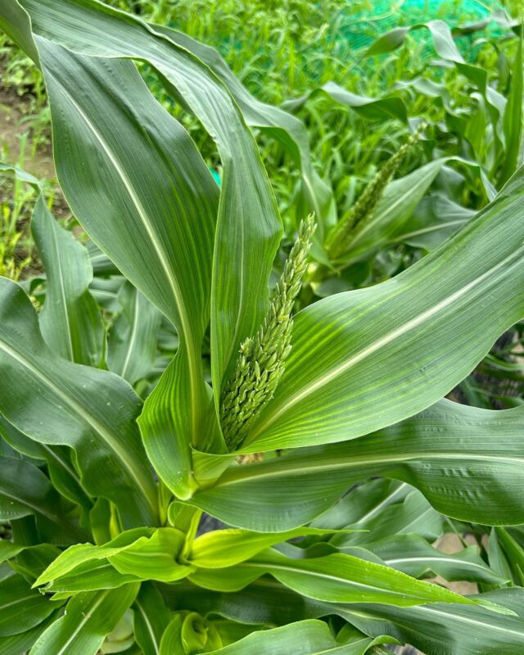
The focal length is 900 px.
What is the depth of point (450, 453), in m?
0.74
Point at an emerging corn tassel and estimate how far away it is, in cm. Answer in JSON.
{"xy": [264, 349], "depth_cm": 65.8}
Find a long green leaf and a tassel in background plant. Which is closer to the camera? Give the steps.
Long green leaf: at (329, 579), depth ~ 78.7 cm
Tassel in background plant: at (367, 200), depth ~ 111.1 cm
Compare the depths: 78.7 < 111.1
Closer to the camera: long green leaf
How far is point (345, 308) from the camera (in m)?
0.73
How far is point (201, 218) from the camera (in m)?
0.71
